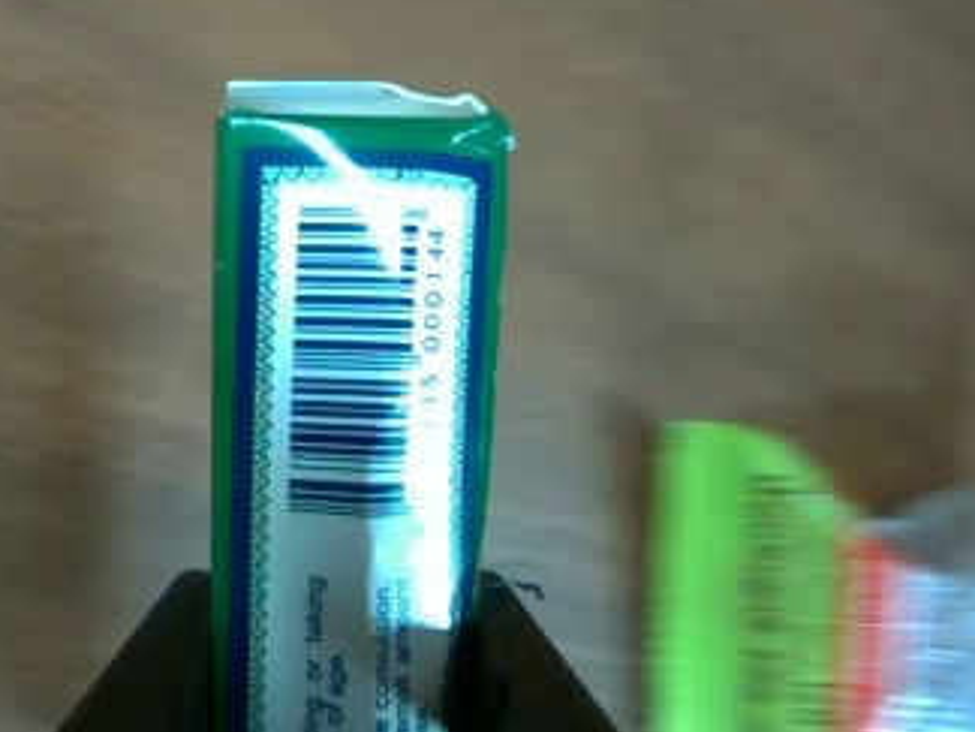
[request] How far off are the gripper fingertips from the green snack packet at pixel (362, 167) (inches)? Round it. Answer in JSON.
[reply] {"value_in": 2}
